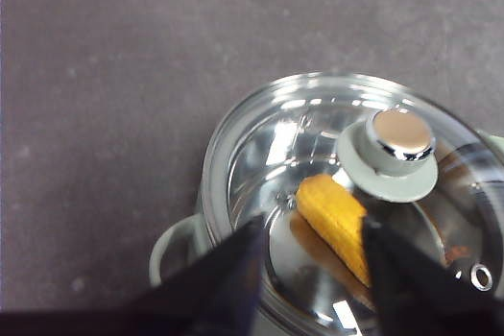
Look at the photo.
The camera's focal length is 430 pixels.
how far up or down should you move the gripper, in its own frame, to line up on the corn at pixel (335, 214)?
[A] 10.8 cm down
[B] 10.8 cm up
A

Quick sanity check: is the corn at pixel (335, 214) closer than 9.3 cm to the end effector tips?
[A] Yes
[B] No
B

